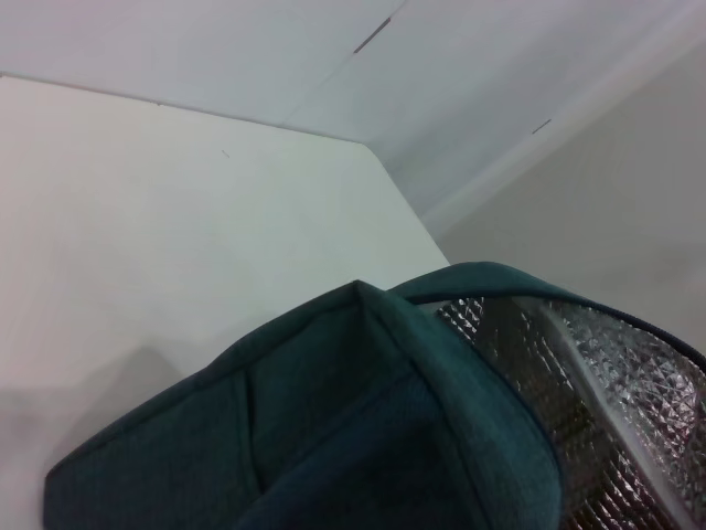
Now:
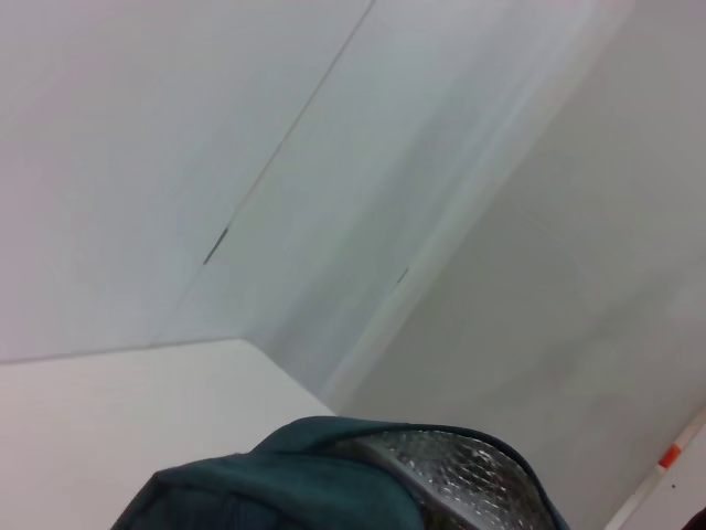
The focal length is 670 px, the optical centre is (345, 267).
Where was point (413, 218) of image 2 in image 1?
[582, 61]
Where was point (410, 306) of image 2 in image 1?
[537, 158]
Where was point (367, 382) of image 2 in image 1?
[466, 223]
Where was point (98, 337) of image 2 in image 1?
[231, 102]
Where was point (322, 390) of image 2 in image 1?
[420, 218]
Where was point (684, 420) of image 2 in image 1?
out of view
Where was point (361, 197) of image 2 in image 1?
[540, 20]
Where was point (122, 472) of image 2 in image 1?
[232, 247]
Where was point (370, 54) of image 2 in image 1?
out of view
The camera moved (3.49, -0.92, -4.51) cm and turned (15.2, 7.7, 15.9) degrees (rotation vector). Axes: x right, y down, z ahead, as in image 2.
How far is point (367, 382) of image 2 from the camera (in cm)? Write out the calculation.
Match in image 1: (466, 223)
Lens distortion: small
With the camera's turn undone = (466, 223) rotated by (-15.2, -7.7, -15.9) degrees = (384, 381)
Disparity in x = 384 - 367 = 17 px
Pixels from centre = 384 - 345 = 39 px
Depth = (focal length × move right - pixels from centre × move ahead) / disparity = (670 × 3.49 - 39 × (-4.51)) / 17 = (2338.3 - (-175.89)) / 17 = 2514.19 / 17 = 147.9 cm
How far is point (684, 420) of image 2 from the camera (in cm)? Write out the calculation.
Match in image 1: out of view, so can't triangulate
Depth ≈ 140.6 cm
